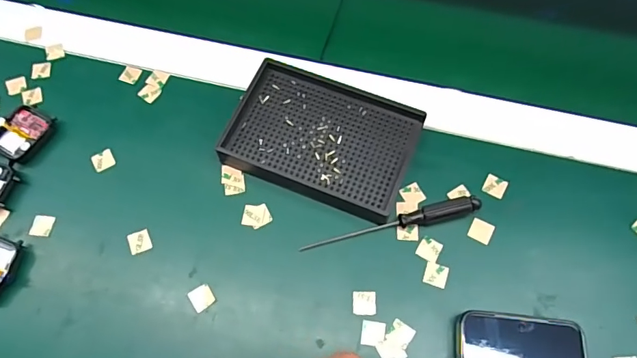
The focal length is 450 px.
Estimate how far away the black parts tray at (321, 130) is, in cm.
34.7
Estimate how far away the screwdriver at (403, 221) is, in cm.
32.4
